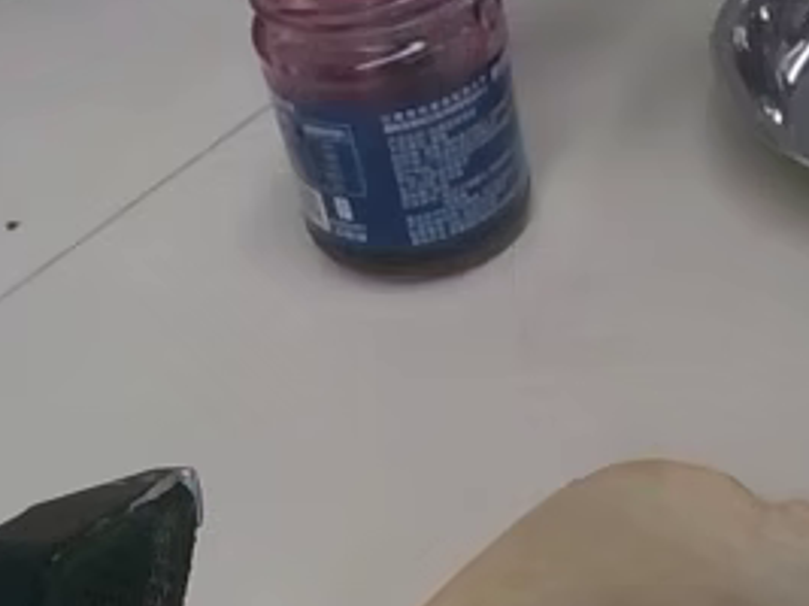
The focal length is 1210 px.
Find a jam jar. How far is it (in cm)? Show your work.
Location: (386, 71)
Edge pixels: (275, 96), (508, 57)
Size in pixels = √((508 − 275)² + (96 − 57)²) = 236 px
Actual size ≈ 5.2 cm
Distance = focal length × actual size ÷ size in pixels = 1210 × 5.2 ÷ 236 = 26.7 cm
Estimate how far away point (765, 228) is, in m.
0.29
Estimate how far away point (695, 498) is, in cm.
22.3
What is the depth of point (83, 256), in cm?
32.3
